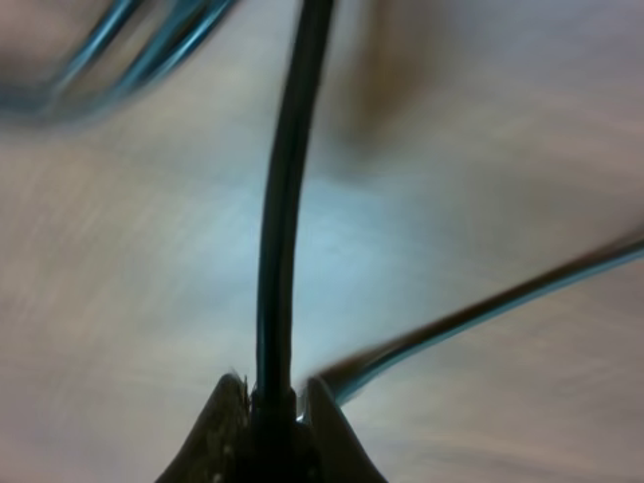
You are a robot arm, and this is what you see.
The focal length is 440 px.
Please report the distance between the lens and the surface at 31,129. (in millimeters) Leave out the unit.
126
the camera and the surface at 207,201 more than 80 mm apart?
yes
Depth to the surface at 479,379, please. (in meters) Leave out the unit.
0.159
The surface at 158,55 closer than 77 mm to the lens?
no
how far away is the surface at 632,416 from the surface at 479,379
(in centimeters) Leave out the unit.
5.2
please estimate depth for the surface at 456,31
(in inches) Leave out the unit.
3.8
